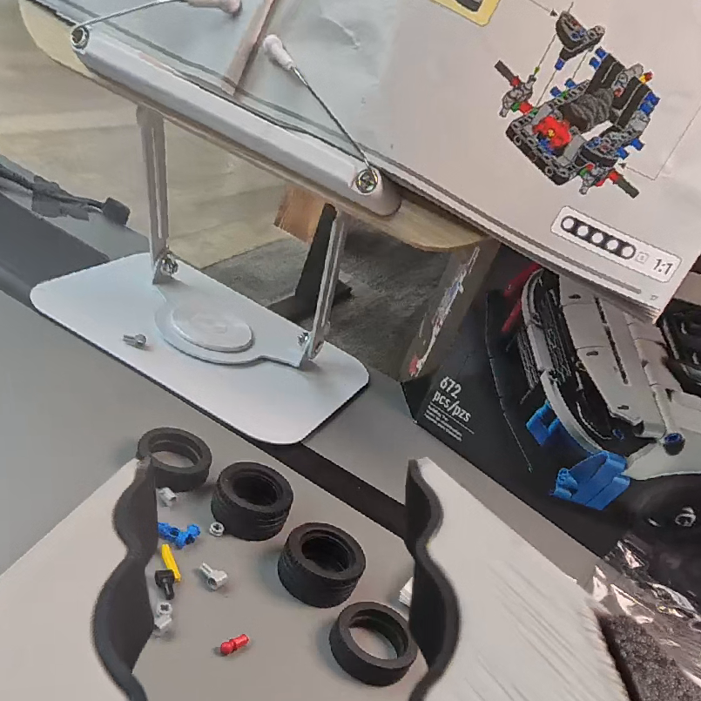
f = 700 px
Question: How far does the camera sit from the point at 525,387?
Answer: Looks like 48.8 cm.

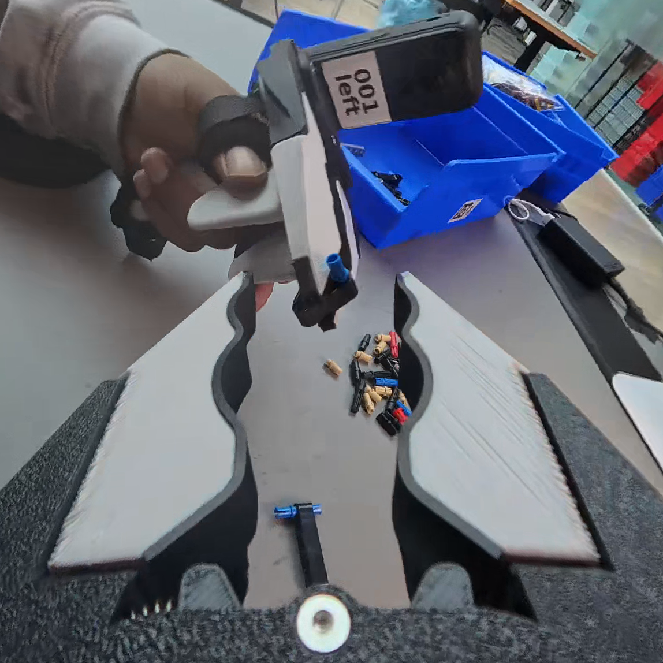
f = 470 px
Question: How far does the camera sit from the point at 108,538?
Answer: Looks like 6.4 cm.

